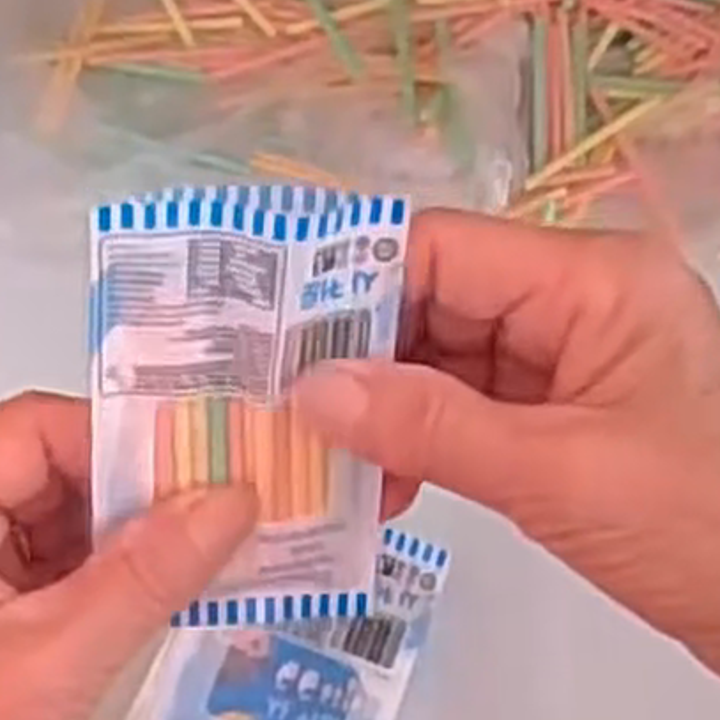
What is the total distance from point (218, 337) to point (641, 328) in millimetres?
81

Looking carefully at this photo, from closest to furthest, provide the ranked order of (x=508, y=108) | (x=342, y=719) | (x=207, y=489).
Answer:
(x=207, y=489), (x=342, y=719), (x=508, y=108)

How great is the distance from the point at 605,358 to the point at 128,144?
0.24 m

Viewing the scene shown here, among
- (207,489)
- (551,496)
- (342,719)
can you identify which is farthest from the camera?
(342,719)

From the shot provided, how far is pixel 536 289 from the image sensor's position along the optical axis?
0.27 meters

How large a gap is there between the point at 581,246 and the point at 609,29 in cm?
25.1

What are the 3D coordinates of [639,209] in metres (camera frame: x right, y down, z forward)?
(0.097, -0.052, 0.488)

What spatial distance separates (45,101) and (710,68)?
232mm

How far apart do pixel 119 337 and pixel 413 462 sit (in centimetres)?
6.3

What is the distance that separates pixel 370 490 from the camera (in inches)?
11.88

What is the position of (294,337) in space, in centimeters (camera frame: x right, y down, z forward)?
(-1.3, -0.5, 27.5)

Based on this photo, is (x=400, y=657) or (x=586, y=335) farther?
(x=400, y=657)

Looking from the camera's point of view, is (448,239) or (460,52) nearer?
(448,239)

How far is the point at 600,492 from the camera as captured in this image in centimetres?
26.1

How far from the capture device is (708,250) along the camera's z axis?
1.558ft

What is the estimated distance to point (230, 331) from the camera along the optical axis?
272mm

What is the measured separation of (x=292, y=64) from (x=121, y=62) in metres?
0.06

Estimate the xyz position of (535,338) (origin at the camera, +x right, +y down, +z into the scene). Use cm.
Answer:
(3.5, -0.4, 27.9)

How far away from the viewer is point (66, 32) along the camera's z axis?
0.48 m

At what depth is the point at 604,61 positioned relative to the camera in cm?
50.4

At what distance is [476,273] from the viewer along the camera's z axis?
27.7 centimetres

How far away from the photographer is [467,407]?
0.883ft

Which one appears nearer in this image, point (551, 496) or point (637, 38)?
point (551, 496)
